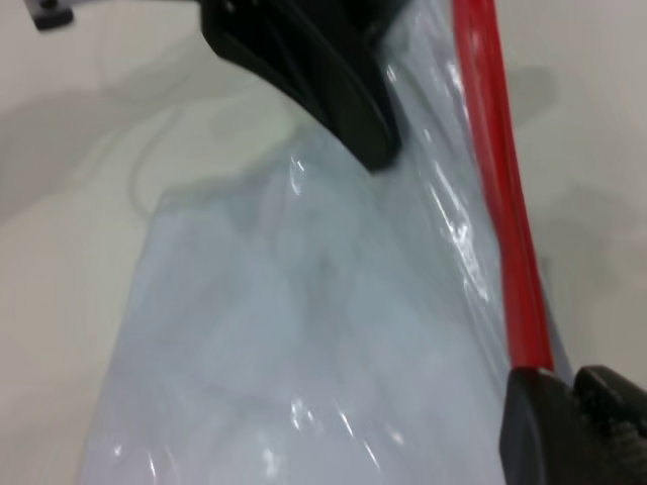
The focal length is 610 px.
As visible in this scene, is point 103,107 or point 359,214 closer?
point 359,214

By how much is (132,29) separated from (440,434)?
326 mm

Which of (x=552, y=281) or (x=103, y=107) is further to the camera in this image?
(x=103, y=107)

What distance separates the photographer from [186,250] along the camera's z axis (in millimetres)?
302

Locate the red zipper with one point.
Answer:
(499, 202)

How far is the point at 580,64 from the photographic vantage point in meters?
0.284

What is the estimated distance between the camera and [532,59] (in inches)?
11.62

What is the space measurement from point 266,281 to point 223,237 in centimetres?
3.6

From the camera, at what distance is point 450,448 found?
0.216 metres

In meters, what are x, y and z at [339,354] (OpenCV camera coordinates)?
(0.009, 0.043, 0.248)

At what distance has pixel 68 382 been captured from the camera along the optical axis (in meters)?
0.278

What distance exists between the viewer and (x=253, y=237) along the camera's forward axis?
0.293 m

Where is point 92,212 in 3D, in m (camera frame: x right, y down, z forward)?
(-0.121, -0.019, 0.333)

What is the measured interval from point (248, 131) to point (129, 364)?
0.430 feet

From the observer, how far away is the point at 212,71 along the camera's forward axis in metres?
0.357

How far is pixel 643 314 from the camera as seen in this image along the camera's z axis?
0.692ft

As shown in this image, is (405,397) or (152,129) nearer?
(405,397)

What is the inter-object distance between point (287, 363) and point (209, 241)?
0.259 feet
